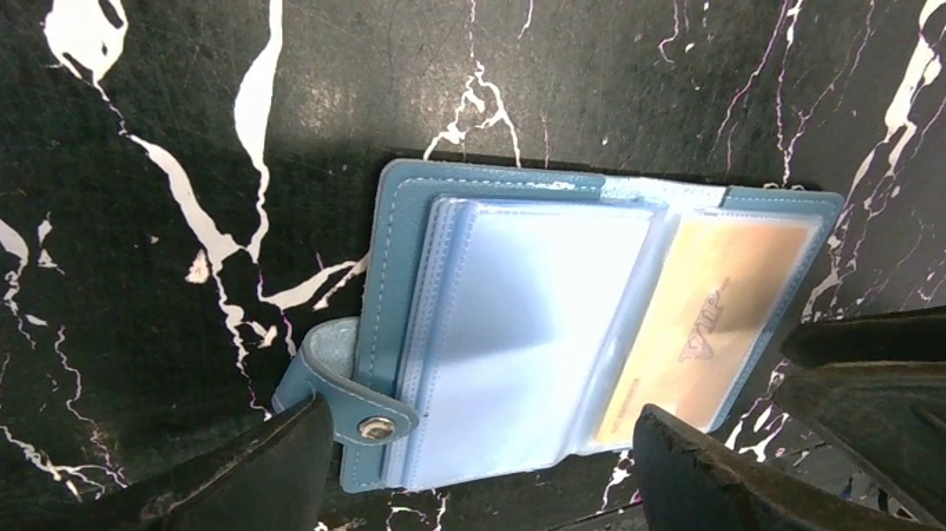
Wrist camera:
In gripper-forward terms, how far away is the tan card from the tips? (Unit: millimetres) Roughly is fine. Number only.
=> 56
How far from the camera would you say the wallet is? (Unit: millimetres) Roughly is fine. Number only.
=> 164
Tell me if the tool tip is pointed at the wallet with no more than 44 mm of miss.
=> Yes.
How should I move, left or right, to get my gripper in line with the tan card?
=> right
